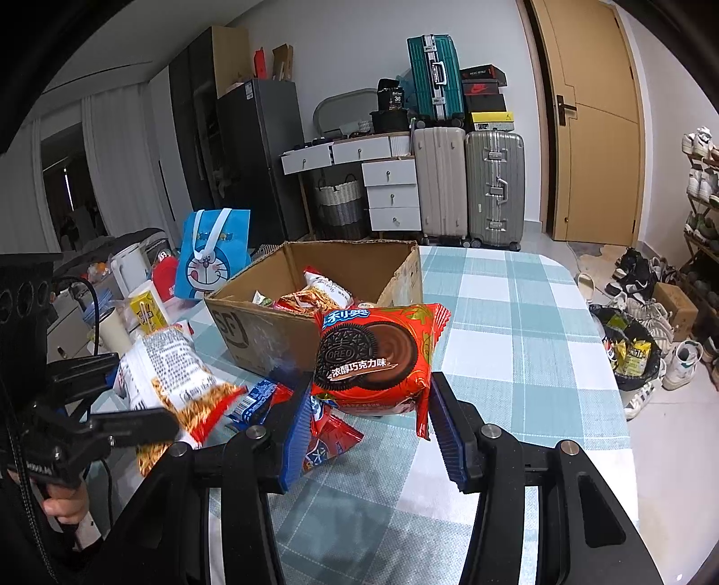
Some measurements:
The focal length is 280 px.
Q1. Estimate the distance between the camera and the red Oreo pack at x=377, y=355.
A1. 0.112 metres.

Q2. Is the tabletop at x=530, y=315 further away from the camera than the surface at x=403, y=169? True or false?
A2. False.

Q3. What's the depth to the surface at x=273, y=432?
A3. 0.075 metres.

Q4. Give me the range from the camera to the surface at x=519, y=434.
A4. 0.213 metres.

